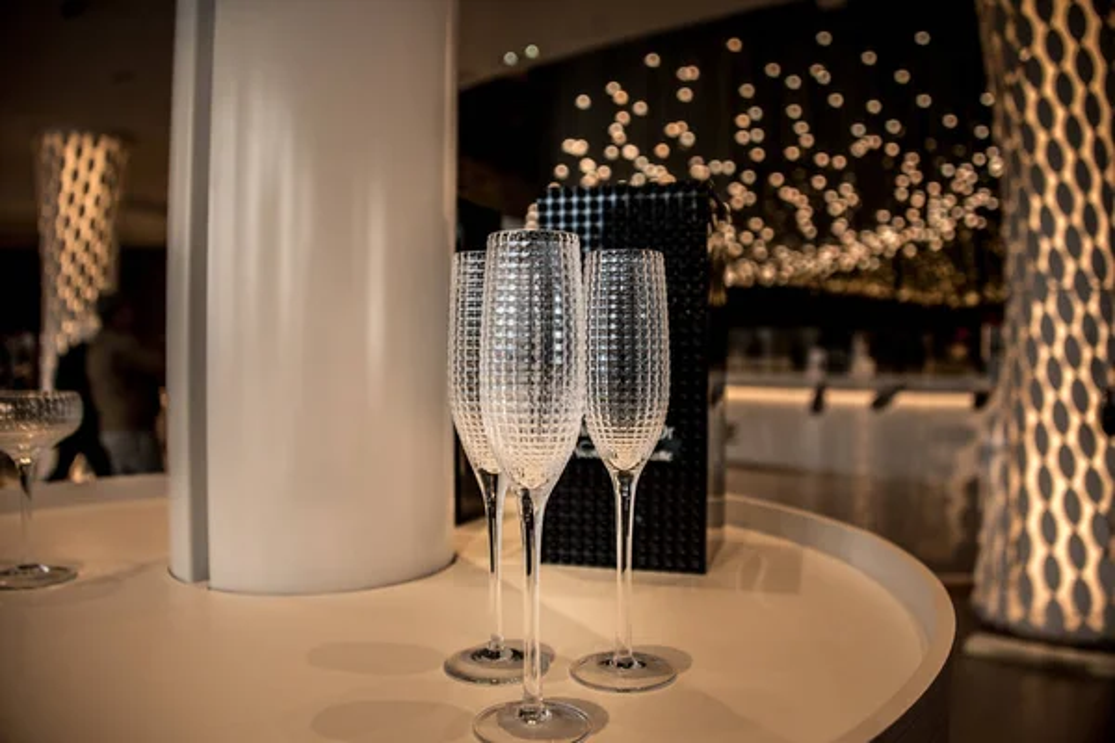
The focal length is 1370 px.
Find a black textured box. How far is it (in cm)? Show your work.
Pixel: (692, 391)
Endpoints: (647, 569), (655, 186)
Size in pixels = √((655 − 647)² + (569 − 186)²) = 383 px
Real size ≈ 27.2 cm
Depth = focal length × real size ÷ size in pixels = 1370 × 27.2 ÷ 383 = 97.3 cm
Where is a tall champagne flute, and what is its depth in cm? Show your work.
Pixel: (627, 430)
Endpoints: (623, 690), (627, 251)
Size in pixels = √((627 − 623)² + (690 − 251)²) = 439 px
Real size ≈ 24.0 cm
Depth = focal length × real size ÷ size in pixels = 1370 × 24.0 ÷ 439 = 74.9 cm
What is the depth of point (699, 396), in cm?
96.4
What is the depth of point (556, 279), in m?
0.653
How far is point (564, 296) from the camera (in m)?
0.655
